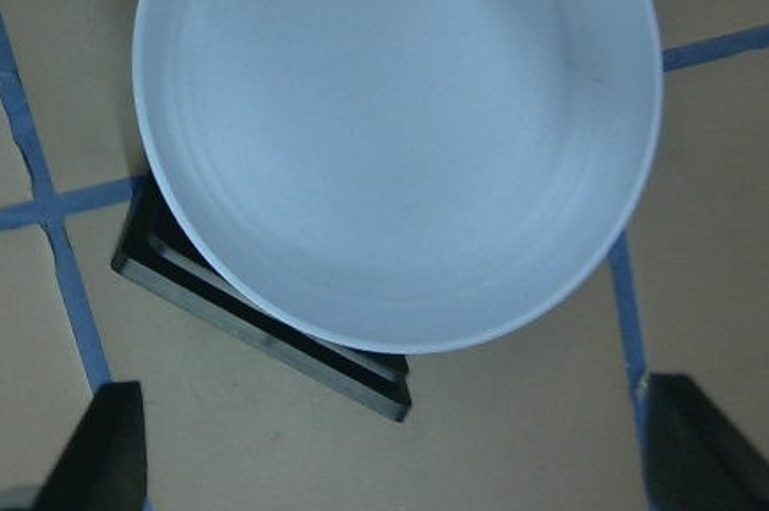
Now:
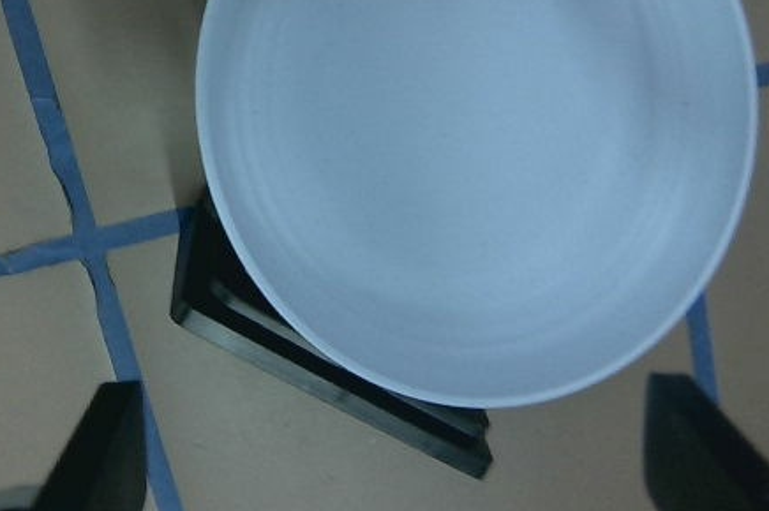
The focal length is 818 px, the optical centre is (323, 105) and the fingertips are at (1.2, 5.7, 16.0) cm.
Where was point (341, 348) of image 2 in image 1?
[273, 300]
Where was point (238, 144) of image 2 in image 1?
[176, 112]
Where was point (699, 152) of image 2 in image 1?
[610, 122]
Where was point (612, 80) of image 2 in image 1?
[532, 56]
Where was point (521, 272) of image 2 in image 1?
[448, 231]
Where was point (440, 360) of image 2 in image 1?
[366, 312]
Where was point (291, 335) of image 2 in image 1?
[227, 288]
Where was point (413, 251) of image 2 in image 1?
[347, 215]
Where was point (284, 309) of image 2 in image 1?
[220, 266]
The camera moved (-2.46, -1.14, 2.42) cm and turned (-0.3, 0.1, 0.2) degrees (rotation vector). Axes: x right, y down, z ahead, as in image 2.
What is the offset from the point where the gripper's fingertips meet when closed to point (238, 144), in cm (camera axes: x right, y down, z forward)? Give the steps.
In image 1: (176, 112)
Lens distortion: small
Without the rotation = (176, 112) rotated by (0.3, -0.1, -0.2) degrees = (175, 108)
Parallax in x = 175 - 238 = -63 px
Pixels from centre = 175 - 323 = -148 px
Depth = (focal length * move right - pixels from centre * move ahead) / parallax = (818 * (-2.46) - (-148) * 2.42) / (-63) = (-2012.28 - (-358.16)) / (-63) = -1654.12 / (-63) = 26.3 cm
Right of the camera = (x - centre x) * depth / focal length = (238 - 323) * 26.3 / 818 = -2.7 cm
Down from the camera = (y - centre y) * depth / focal length = (144 - 105) * 26.3 / 818 = 1.3 cm
From the fingertips = (right, down, depth) - fingertips = (-2.7, 1.3, 26.3) - (1.2, 5.7, 16.0) = (-3.9, -4.4, 10.3) cm
Between the fingers? no
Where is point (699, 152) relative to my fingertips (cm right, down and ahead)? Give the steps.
In image 1: (610, 122)
Lens distortion: small
Without the rotation = (610, 122) rotated by (0.3, -0.1, -0.2) degrees = (608, 117)
Parallax in x = 608 - 699 = -91 px
Pixels from centre = 608 - 323 = 285 px
Depth = (focal length * move right - pixels from centre * move ahead) / parallax = (818 * (-2.46) - 285 * 2.42) / (-91) = (-2012.28 - 689.7) / (-91) = -2701.98 / (-91) = 29.7 cm
Right of the camera = (x - centre x) * depth / focal length = (699 - 323) * 29.7 / 818 = 13.7 cm
Down from the camera = (y - centre y) * depth / focal length = (152 - 105) * 29.7 / 818 = 1.7 cm
From the fingertips = (right, down, depth) - fingertips = (13.7, 1.7, 29.7) - (1.2, 5.7, 16.0) = (12.5, -4.0, 13.7) cm
Between the fingers? no
